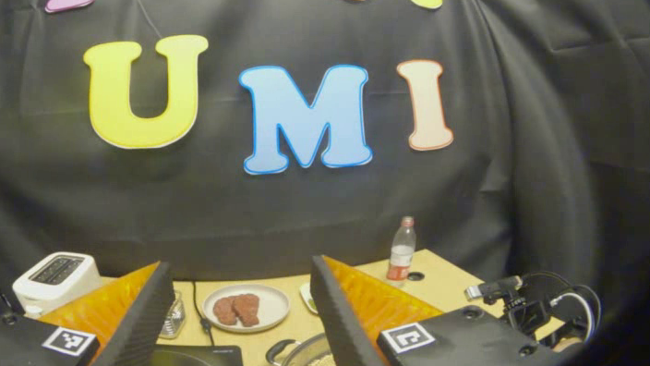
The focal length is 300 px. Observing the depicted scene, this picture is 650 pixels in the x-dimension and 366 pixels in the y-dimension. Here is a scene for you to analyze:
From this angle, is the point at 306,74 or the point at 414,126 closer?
the point at 306,74

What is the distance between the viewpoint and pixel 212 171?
0.744 m

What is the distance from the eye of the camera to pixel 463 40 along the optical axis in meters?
1.046

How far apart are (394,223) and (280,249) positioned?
393 millimetres

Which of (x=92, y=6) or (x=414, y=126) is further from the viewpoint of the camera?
(x=414, y=126)

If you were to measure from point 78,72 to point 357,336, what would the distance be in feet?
2.985

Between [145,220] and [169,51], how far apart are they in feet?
1.802

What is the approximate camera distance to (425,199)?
3.344ft

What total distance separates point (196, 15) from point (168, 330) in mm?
950

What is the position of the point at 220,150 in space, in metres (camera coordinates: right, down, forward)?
(-0.277, -0.097, 0.742)

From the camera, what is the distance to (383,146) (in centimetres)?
92.4

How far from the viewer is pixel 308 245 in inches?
34.72

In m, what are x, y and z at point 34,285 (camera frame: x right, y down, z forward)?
(-0.545, 0.287, 0.348)

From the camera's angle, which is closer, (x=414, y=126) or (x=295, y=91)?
(x=295, y=91)

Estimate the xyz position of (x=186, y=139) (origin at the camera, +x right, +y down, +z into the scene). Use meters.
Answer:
(-0.362, -0.126, 0.701)

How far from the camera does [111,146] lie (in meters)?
0.622

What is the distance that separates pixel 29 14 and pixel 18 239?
2.872 ft

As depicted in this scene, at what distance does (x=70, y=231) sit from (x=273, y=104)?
2.455ft

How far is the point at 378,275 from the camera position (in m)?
0.873

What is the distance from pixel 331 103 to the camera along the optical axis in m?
0.840

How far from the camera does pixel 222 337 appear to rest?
1.826 feet
